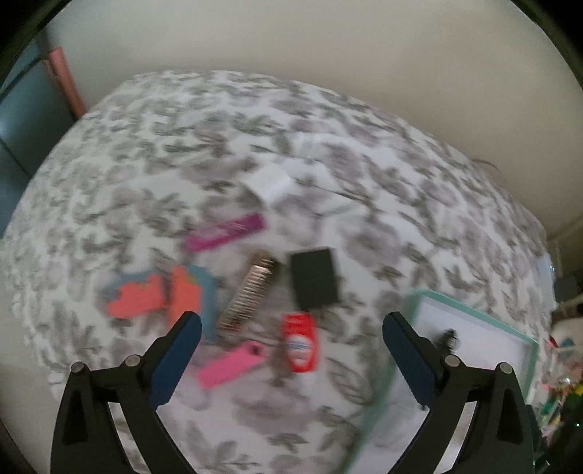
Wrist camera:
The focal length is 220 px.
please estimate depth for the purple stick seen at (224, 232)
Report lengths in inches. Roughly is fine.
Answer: Its depth is about 9 inches.
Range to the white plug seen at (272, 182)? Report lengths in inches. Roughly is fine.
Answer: Looks like 9 inches.
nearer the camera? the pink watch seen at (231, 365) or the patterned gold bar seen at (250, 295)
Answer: The pink watch is nearer the lens.
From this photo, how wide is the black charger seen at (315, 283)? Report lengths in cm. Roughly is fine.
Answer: Somewhere near 4 centimeters.
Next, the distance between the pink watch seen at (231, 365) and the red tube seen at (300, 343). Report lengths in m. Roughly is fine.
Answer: About 0.06 meters.
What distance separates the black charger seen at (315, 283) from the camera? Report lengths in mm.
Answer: Close to 189 millimeters.
